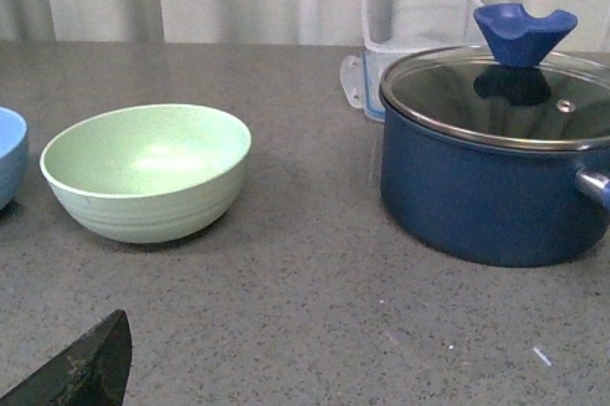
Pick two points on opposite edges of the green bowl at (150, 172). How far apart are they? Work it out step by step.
Actual size ≈ 12.4 cm
Edge pixels: (43, 173), (244, 173)
Apparent size = 244 - 43 = 201 px
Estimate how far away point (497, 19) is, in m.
0.365
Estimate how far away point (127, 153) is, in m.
0.433
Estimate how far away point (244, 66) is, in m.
0.696
